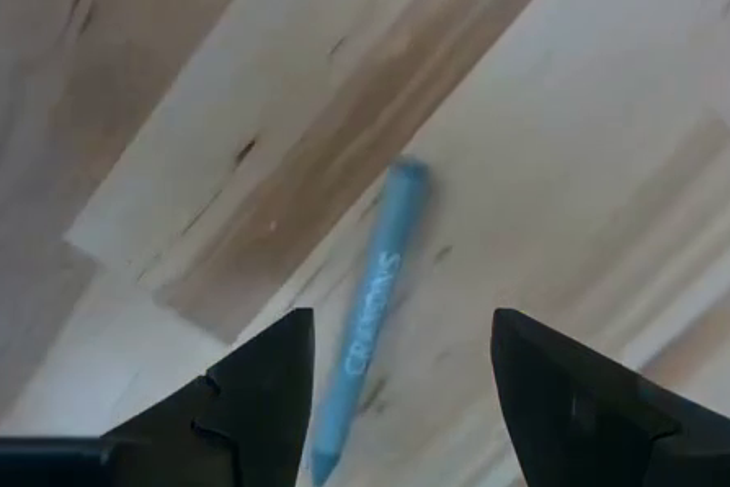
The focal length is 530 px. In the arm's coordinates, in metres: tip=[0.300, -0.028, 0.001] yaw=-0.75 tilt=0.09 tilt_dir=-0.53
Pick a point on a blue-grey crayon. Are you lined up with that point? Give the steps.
Blue-grey crayon: at (373, 298)
Where the gripper would land: (401, 303)
Error right in the picture ≈ -0.006 m
Error up in the picture ≈ 0.002 m
Picture right, in the arm's axes = (cos(yaw), sin(yaw)) = (cos(-0.75), sin(-0.75)) = (0.732, -0.682)
Picture up, in the arm's axes = (-sin(yaw), cos(yaw)) = (0.682, 0.732)
Move = error right · picture right + error up · picture up = -0.006 · (0.732, -0.682) + 0.002 · (0.682, 0.732) = (-0.003, 0.006) m
New position = tip + move = (0.300, -0.028) + (-0.003, 0.006) = (0.297, -0.022) m
Length of the move = √((-0.003)² + 0.006²) = 0.007 m
Lined up (within 0.02 m)? 0.007 < 0.02, so yes
